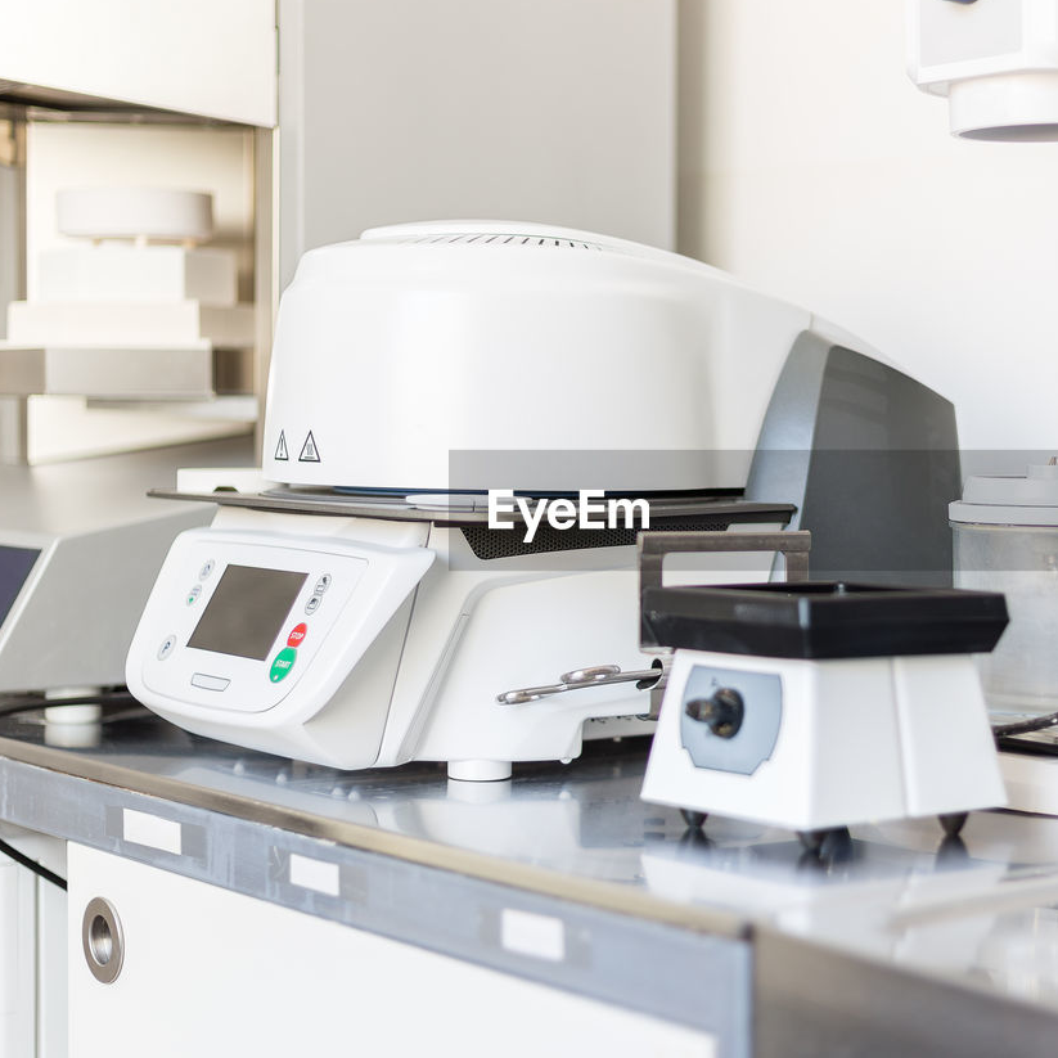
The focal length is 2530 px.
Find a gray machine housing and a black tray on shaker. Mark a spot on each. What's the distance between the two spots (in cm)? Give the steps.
Gray machine housing: at (861, 467), depth ~ 159.4 cm
Black tray on shaker: at (823, 618), depth ~ 119.7 cm
Difference across the image ~ 9.0 cm
Depth difference = 159.4 - 119.7 = 39.7 cm
Total distance = sqrt(difference across the image**2 + depth difference**2) = sqrt(9.0**2 + 39.7**2) = 40.7 cm
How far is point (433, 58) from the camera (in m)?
1.823
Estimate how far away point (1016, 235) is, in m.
1.822
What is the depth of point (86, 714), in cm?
157.5
